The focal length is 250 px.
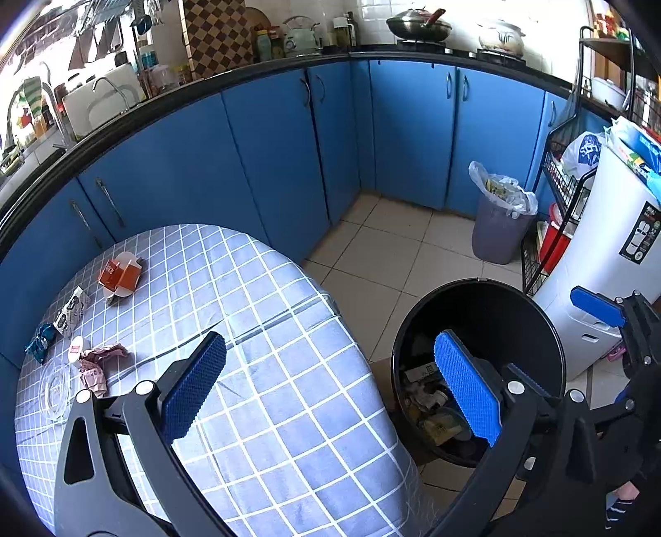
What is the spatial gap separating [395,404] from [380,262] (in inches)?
33.76

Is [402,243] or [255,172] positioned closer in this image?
[255,172]

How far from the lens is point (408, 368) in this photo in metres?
0.43

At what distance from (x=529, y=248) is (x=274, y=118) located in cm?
108.0

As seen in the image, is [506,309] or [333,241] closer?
[506,309]

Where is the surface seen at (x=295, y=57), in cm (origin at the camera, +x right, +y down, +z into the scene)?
(-10.8, -67.6, 61.4)

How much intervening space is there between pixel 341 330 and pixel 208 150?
52.7cm

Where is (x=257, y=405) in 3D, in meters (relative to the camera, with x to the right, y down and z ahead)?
(-0.050, 0.097, 0.153)

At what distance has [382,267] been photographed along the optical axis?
1.02 meters

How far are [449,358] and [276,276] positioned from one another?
0.561 feet

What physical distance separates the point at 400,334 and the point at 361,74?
3.621 ft

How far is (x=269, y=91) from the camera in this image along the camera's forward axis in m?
0.58

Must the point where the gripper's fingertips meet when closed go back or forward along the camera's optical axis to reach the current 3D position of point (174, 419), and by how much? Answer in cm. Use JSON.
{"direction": "back", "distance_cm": 7.2}

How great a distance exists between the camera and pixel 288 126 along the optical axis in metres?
0.70

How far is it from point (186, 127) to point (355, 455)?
60.2 cm

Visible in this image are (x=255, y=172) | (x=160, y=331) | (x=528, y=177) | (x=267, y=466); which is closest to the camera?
(x=267, y=466)

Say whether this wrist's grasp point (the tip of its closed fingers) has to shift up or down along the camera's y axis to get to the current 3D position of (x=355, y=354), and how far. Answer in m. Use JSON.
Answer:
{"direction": "down", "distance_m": 0.028}

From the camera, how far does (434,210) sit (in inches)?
49.02

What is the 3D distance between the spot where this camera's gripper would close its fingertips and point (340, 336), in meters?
0.06

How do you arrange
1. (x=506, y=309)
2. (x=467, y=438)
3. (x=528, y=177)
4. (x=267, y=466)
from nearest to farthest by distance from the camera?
(x=267, y=466) → (x=506, y=309) → (x=467, y=438) → (x=528, y=177)

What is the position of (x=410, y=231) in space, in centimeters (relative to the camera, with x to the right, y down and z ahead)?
(37.9, -16.1, 114.7)

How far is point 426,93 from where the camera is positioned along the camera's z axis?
2.643ft

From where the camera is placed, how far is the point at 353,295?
945mm

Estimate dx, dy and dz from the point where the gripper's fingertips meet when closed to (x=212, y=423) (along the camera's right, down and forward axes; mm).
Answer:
(-83, 78, 13)

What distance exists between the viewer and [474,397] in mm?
69

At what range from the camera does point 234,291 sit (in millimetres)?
224
